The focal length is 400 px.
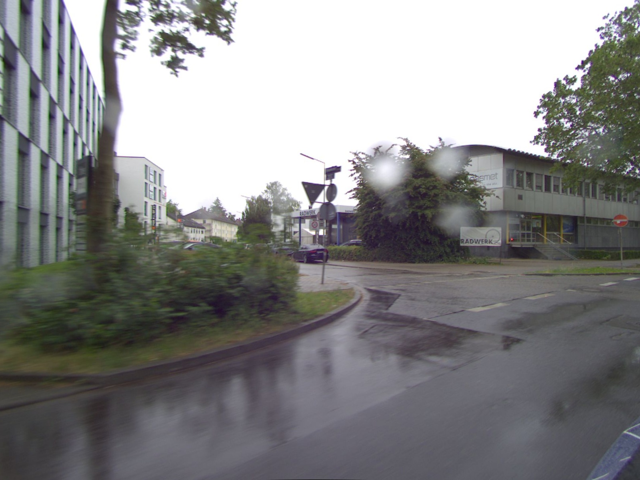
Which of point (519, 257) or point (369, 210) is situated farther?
point (519, 257)

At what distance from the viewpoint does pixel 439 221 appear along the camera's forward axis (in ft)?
86.0

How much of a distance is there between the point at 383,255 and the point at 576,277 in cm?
1357

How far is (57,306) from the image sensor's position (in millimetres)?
4715

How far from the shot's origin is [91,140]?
43305 millimetres

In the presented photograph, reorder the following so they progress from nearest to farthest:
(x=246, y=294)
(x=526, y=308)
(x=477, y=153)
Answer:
(x=246, y=294)
(x=526, y=308)
(x=477, y=153)

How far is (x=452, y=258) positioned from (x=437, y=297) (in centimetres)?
1760

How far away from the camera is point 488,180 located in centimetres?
3385

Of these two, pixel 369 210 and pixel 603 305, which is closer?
pixel 603 305

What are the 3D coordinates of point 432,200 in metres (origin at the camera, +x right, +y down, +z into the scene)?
(7.20, -2.44, 25.39)

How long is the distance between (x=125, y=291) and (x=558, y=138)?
28.9m

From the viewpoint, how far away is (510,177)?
3732 centimetres

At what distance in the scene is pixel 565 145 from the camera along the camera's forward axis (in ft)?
96.8

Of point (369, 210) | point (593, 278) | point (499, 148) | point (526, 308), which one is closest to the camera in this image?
point (526, 308)

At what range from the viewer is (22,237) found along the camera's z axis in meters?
20.9

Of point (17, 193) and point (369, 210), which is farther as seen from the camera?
point (369, 210)

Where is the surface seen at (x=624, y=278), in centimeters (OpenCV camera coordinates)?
(1209, 145, 1583)

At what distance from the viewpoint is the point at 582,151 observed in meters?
25.5

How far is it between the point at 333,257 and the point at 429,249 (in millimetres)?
9209

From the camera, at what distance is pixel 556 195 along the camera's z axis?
36967mm

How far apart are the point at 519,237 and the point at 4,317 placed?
121 feet

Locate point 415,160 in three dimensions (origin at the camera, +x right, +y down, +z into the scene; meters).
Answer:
(6.19, -4.97, 25.73)

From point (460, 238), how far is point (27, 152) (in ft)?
84.0
